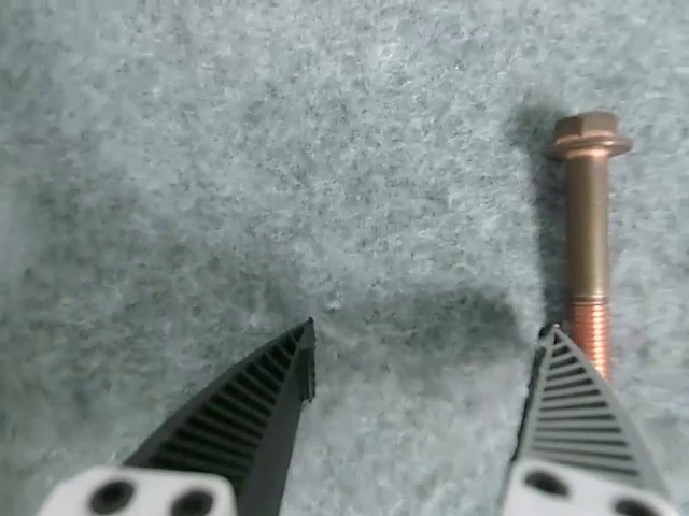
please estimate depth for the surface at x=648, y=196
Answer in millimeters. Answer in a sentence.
The photo places the surface at x=648, y=196 at a depth of 132 mm.
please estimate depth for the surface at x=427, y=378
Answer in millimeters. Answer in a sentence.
The photo places the surface at x=427, y=378 at a depth of 129 mm.
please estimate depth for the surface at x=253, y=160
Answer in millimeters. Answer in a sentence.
The photo places the surface at x=253, y=160 at a depth of 134 mm.
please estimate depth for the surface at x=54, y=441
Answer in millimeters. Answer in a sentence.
The photo places the surface at x=54, y=441 at a depth of 129 mm.
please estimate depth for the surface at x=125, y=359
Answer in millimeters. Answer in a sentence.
The photo places the surface at x=125, y=359 at a depth of 131 mm.
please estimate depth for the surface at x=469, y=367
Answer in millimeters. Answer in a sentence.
The photo places the surface at x=469, y=367 at a depth of 129 mm.
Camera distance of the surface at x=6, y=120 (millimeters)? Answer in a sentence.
The distance from the camera to the surface at x=6, y=120 is 136 mm.
